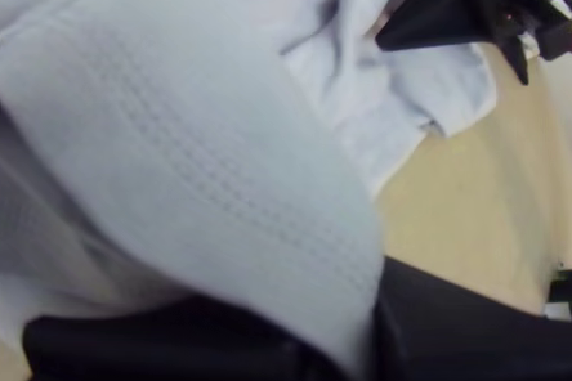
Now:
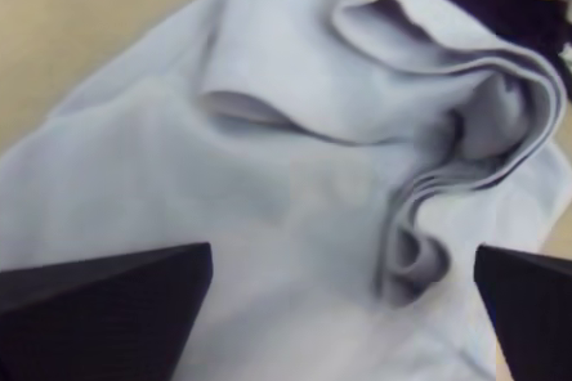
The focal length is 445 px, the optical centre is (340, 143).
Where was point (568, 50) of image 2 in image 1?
[525, 34]
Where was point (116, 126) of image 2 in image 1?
out of view
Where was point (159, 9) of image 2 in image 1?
out of view
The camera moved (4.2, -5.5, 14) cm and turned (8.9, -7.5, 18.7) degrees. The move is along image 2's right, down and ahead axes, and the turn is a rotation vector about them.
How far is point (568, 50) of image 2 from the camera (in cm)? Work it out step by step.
In image 1: (525, 34)
Lens distortion: too large to triangulate
Estimated depth ≈ 41.2 cm
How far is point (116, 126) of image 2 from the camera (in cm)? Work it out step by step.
In image 1: out of view, so can't triangulate
Estimated depth ≈ 14.1 cm
